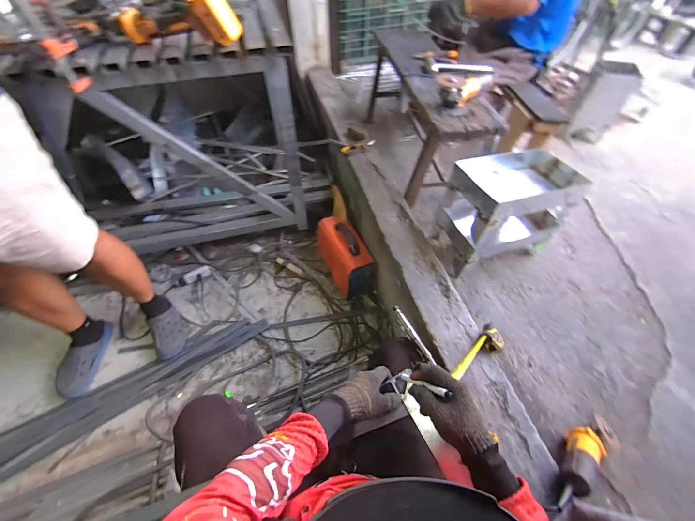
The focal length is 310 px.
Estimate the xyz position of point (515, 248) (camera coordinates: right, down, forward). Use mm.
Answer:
(637, -47, 1160)

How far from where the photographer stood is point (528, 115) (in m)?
1.288

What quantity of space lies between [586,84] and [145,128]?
2032 mm

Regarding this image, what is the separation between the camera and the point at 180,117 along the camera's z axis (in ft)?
5.461

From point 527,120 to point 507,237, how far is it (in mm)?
493

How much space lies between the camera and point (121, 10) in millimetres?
822

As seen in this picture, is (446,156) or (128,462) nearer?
(128,462)

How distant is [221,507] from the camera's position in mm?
343

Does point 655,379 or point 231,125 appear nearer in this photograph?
point 655,379

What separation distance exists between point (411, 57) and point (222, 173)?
87.4 centimetres

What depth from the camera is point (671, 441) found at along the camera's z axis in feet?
2.566

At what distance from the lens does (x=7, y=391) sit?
1.055m

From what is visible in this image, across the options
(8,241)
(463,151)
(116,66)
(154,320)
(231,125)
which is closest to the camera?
(8,241)

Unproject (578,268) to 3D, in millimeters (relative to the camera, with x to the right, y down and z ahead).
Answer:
(870, 30, 1153)

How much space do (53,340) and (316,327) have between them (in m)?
0.963

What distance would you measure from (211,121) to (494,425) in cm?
190.3

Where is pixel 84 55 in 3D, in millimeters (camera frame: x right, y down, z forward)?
(-703, -547, 820)

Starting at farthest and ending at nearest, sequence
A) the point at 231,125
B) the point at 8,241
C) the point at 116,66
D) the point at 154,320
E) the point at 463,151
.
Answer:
the point at 231,125 → the point at 463,151 → the point at 154,320 → the point at 116,66 → the point at 8,241

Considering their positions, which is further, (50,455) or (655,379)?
(50,455)

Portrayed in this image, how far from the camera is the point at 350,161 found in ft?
4.250

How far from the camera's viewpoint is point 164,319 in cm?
121.7

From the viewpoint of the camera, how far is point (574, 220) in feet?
4.125

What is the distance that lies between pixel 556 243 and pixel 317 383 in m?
1.070
